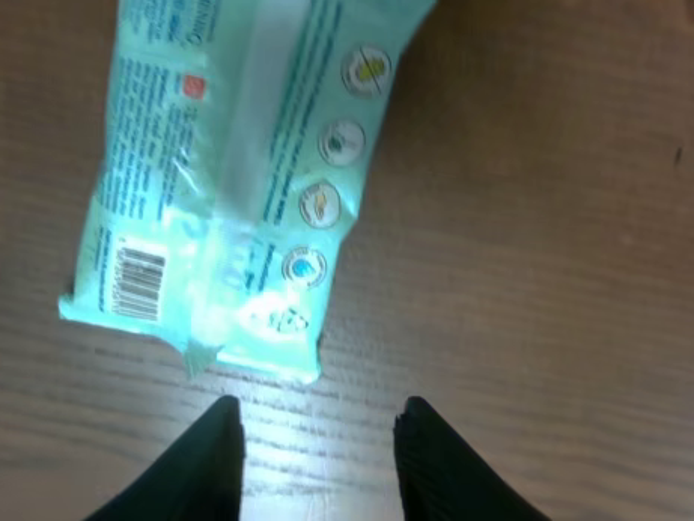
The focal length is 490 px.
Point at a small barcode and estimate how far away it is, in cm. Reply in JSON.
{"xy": [139, 277], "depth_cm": 14.1}
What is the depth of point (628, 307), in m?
0.177
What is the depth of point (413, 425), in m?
0.080
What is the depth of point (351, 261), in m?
0.166
